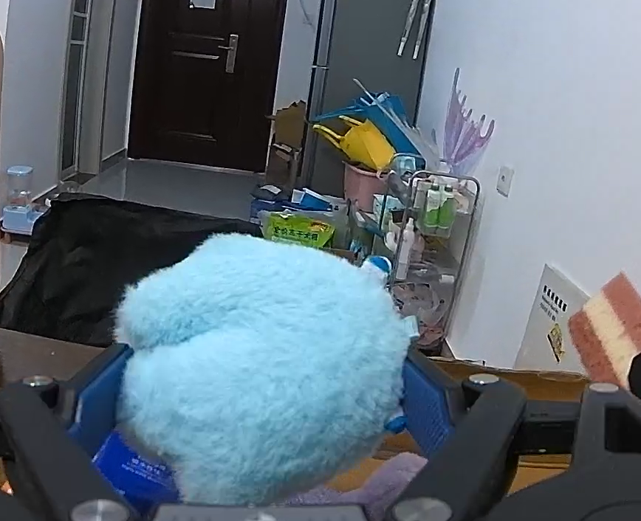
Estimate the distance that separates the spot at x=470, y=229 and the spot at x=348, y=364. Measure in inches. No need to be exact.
73 in.
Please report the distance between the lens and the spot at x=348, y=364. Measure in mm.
132 mm.
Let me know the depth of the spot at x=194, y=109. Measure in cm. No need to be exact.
438 cm.
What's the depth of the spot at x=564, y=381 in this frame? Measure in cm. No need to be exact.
30 cm.
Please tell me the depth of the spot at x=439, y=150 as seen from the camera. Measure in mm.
2328 mm.
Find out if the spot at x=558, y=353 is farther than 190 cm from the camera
No.
